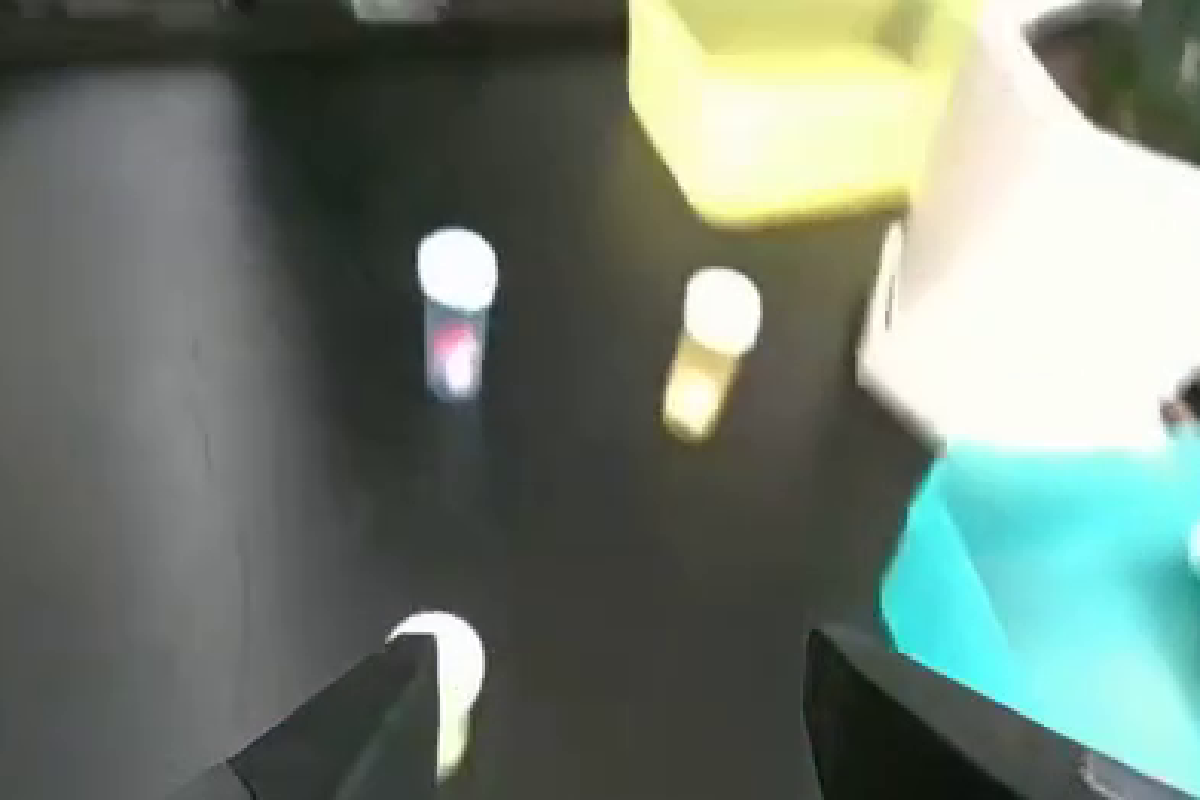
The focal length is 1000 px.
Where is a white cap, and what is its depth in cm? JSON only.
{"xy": [722, 294], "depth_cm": 34.6}
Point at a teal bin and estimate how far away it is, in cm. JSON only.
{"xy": [1039, 590], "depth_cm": 36.2}
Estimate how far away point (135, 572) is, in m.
0.330
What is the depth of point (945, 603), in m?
0.304
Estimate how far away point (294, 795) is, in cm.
6.9
